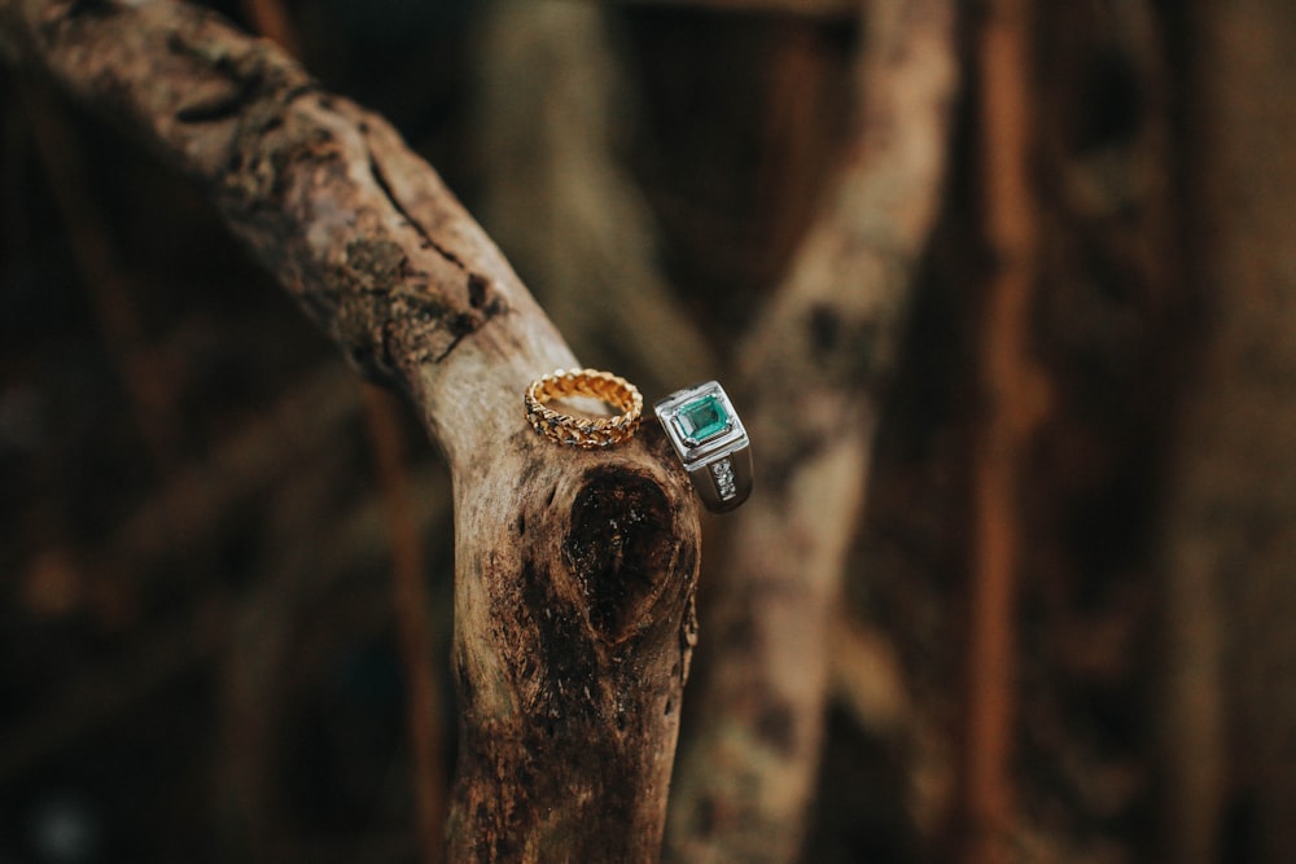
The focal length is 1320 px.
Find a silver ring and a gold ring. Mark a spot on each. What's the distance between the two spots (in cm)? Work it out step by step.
Silver ring: pixel (709, 443), depth: about 23.3 cm
Gold ring: pixel (583, 425), depth: about 21.2 cm
Gap in the image plane: about 2.1 cm
Depth gap = 23.3 - 21.2 = 2.1 cm
Total distance = sqrt(gap in the image plane^2 + depth gap^2) = sqrt(2.1^2 + 2.1^2) = 3.0 cm
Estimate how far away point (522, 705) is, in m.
0.206
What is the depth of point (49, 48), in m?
0.302
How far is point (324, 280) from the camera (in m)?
0.253
